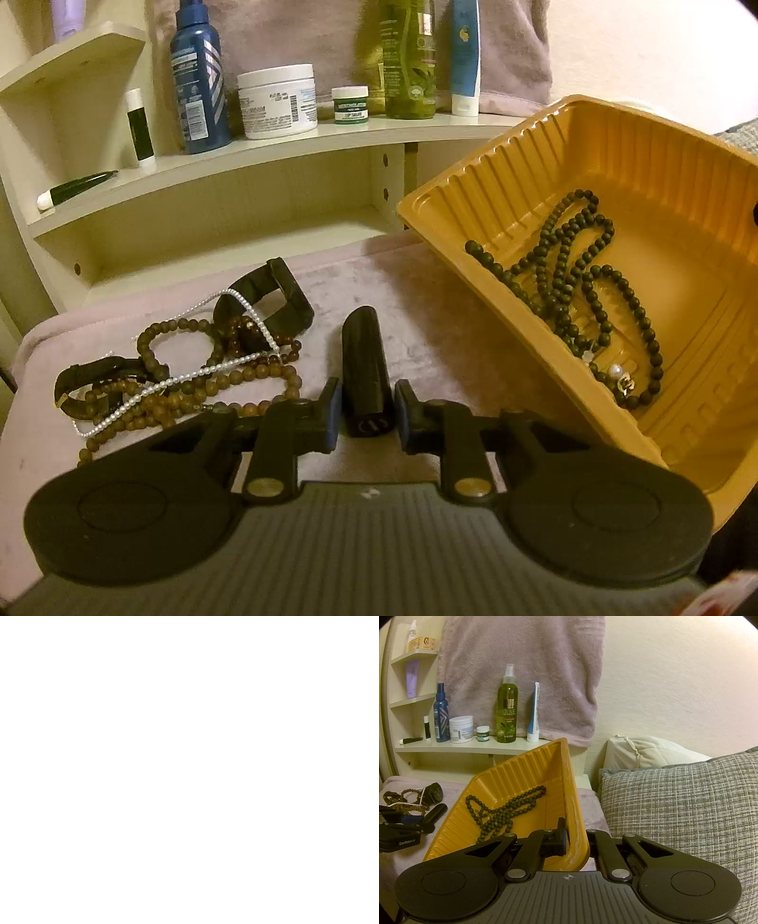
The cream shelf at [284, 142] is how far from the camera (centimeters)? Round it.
22 cm

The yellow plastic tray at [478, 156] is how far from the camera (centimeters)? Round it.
24 cm

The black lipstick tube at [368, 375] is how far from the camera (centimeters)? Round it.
15 cm

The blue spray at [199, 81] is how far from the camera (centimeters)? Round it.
20 cm

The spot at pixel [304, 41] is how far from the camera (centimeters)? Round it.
24 cm

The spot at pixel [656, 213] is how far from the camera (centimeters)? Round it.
20 cm

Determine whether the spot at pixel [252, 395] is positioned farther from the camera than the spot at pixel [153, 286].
no

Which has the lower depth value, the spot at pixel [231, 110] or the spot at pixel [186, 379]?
the spot at pixel [186, 379]

